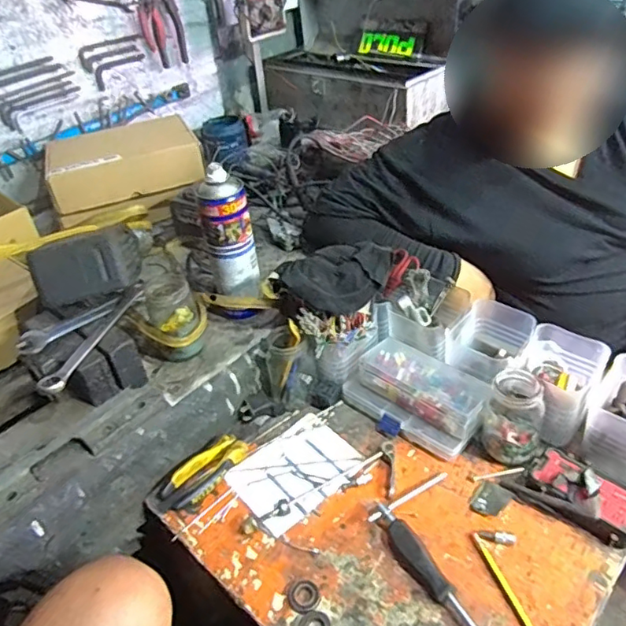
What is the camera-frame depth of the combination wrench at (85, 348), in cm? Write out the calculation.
Edges: (143, 291), (41, 395)
True size across the line of sight ~ 17.0 cm
Apparent size = sqrt((143 - 41)**2 + (395 - 291)**2) = 146 px
Focal length ~ 550 px
Distance from the camera = focal length * true size / apparent size = 550 * 17.0 / 146 = 64.0 cm
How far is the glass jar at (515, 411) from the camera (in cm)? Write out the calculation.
Edges: (517, 368), (507, 466)
True size across the line of sight ~ 11.4 cm
Apparent size = sqrt((517 - 507)**2 + (466 - 368)**2) = 99 px
Distance from the camera = focal length * true size / apparent size = 550 * 11.4 / 99 = 63.3 cm
